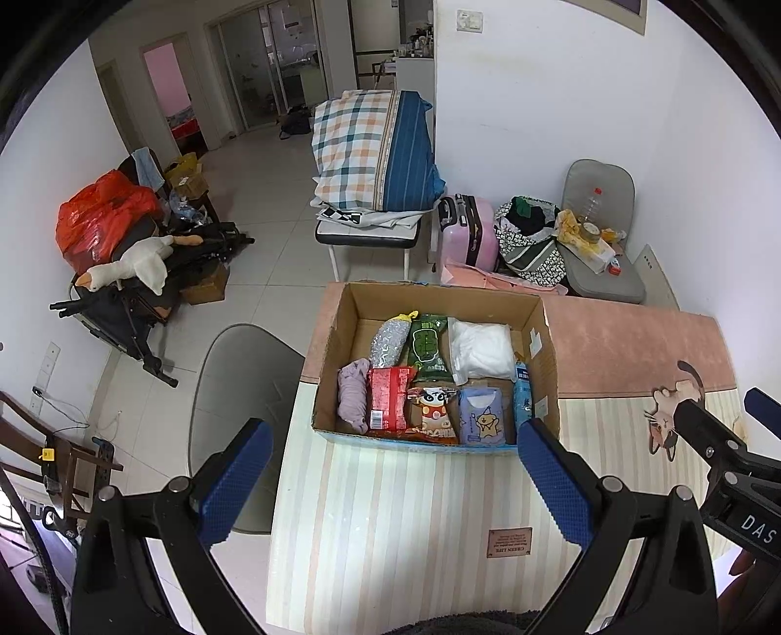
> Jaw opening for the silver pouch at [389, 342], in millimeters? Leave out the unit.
50
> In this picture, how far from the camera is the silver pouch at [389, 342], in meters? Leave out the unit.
0.490
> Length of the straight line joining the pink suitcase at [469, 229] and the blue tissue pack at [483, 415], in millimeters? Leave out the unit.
815
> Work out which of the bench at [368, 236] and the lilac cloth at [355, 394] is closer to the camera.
lilac cloth
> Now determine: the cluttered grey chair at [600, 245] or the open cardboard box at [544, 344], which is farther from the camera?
cluttered grey chair
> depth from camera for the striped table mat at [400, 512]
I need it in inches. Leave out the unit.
15.6
